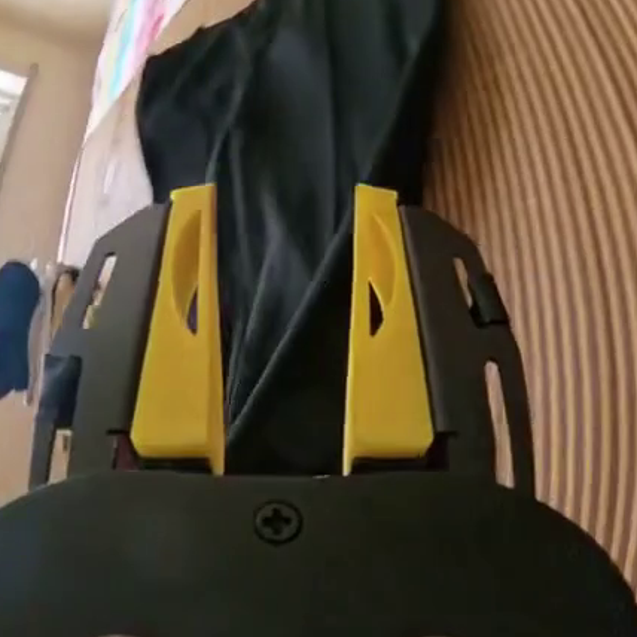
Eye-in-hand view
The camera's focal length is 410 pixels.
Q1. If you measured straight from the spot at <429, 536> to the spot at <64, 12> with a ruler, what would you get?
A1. about 2229mm

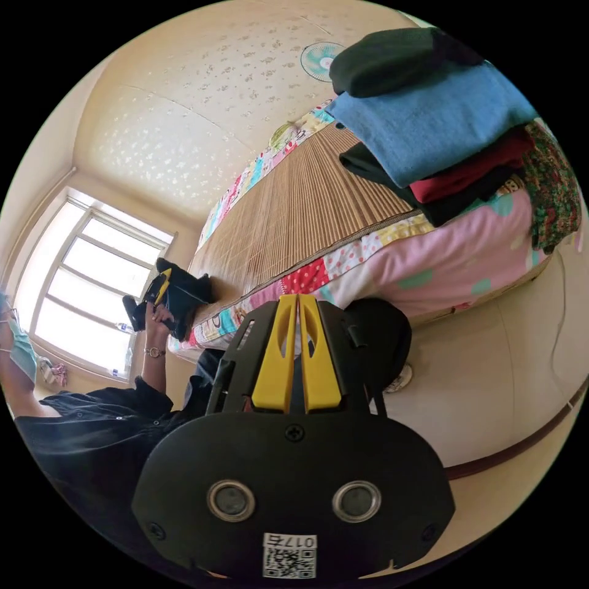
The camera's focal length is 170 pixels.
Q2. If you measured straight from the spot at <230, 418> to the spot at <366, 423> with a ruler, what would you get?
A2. about 45mm

